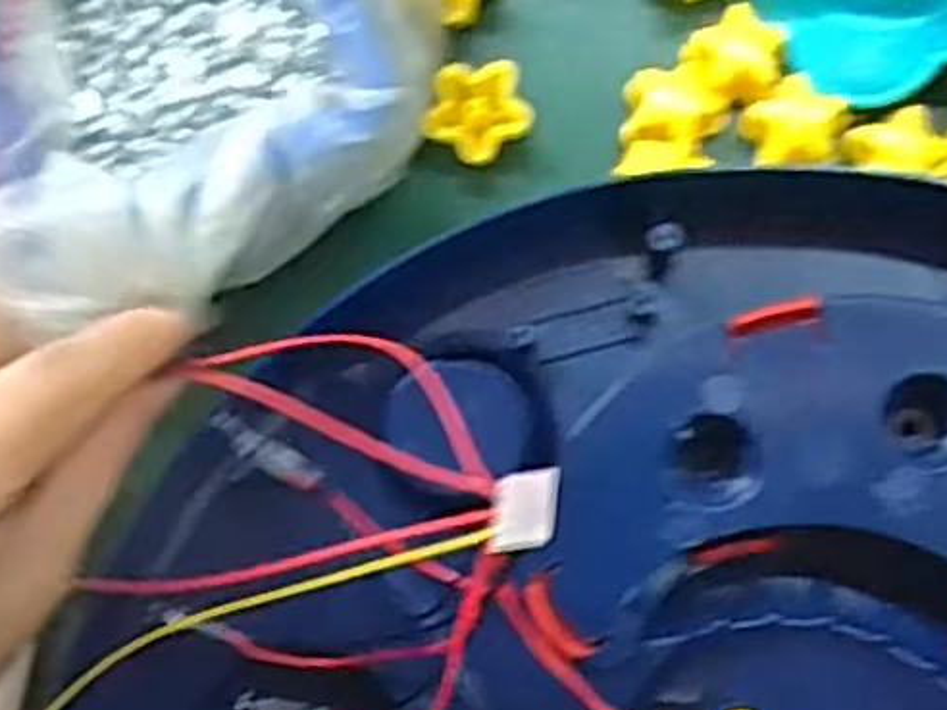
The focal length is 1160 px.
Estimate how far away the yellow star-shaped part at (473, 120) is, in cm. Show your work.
Opposite edges: (426, 116), (534, 116)
Physical span ≈ 2.9 cm
Span in the image = 534 - 426 = 108 px
Distance = focal length * physical span / span in the image = 1160 * 2.9 / 108 = 31.1 cm
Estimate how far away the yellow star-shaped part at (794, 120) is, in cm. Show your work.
Opposite edges: (738, 120), (852, 120)
Physical span ≈ 3.0 cm
Span in the image = 852 - 738 = 114 px
Distance = focal length * physical span / span in the image = 1160 * 3.0 / 114 = 30.5 cm
